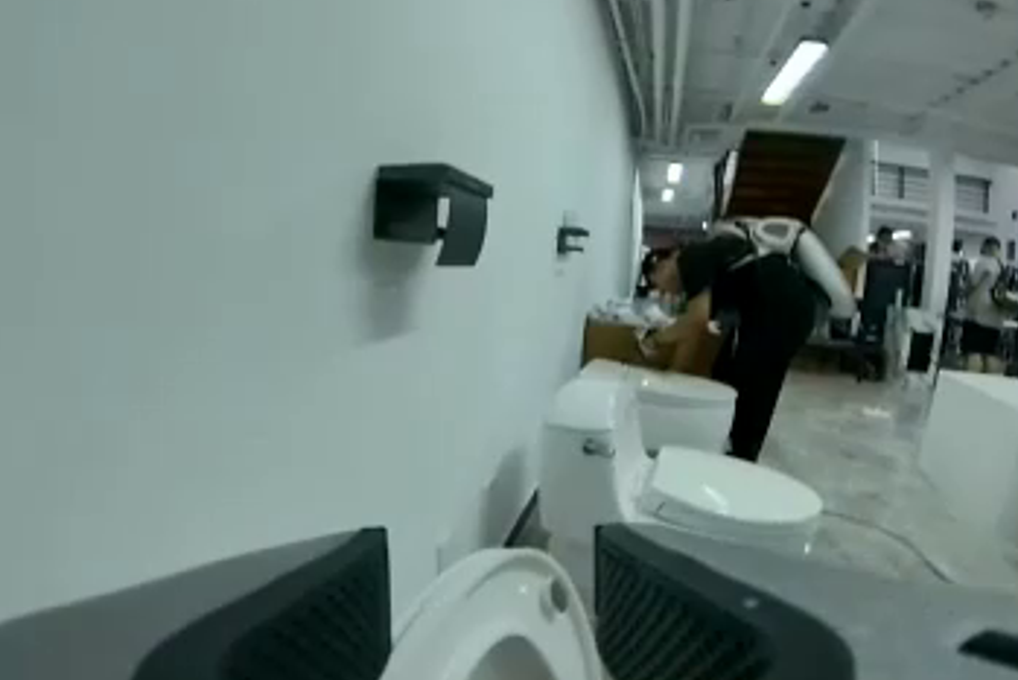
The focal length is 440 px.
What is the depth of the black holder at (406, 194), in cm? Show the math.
True size ≈ 10.0 cm
Edges: (426, 241), (437, 163)
Apparent size = sqrt((437 - 426)^2 + (241 - 163)^2) = 79 px
Depth = focal length * true size / apparent size = 440 * 10.0 / 79 = 55.7 cm
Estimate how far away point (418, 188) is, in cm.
54.2
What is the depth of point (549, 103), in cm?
131.1
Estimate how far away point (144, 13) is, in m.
0.24
